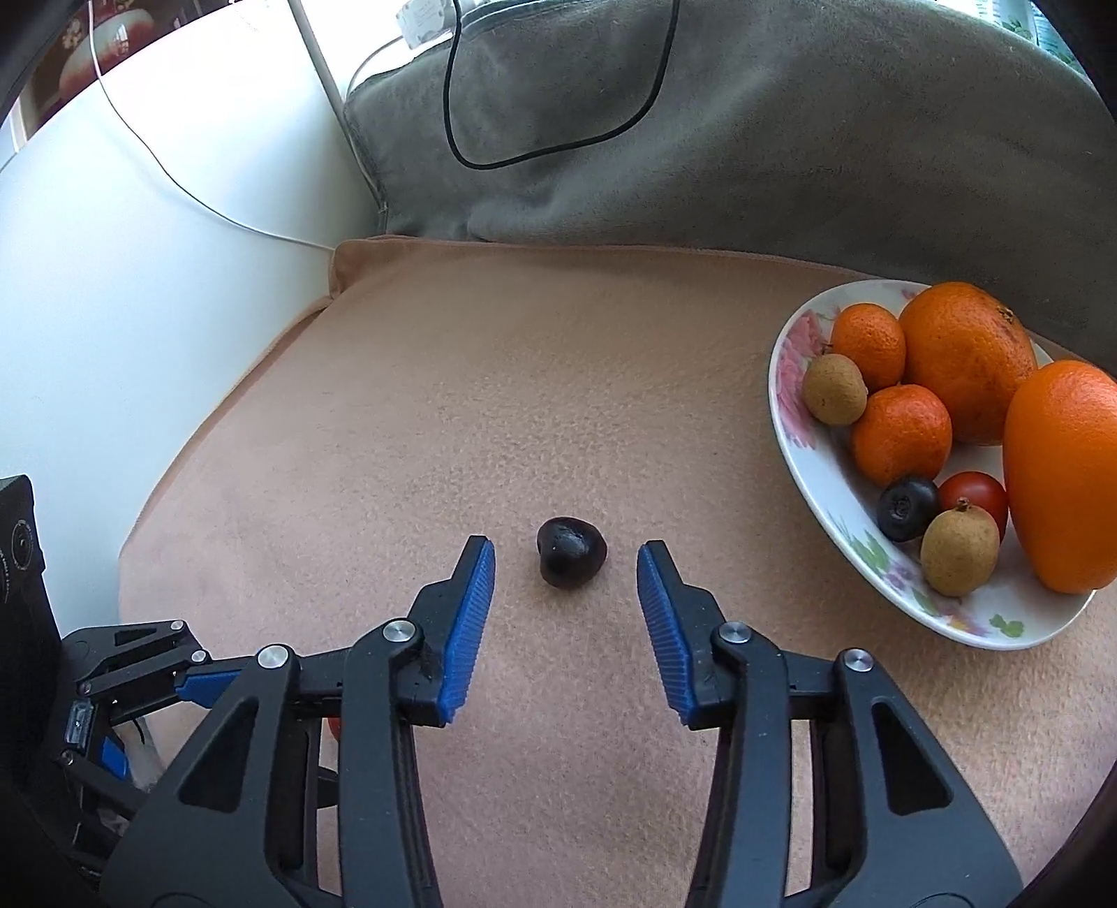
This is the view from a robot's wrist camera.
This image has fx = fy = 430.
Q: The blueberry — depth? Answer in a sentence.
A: The estimated depth of the blueberry from the camera is 9.9 centimetres.
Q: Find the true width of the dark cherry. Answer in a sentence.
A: The real width of the dark cherry is roughly 2.3 centimetres.
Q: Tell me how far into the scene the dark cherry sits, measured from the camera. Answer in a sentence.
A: Relative to the camera, the dark cherry sits at a depth of 13.7 centimetres.
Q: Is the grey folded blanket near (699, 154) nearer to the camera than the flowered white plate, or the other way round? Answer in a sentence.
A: For the flowered white plate versus the grey folded blanket, closer to the camera is the flowered white plate.
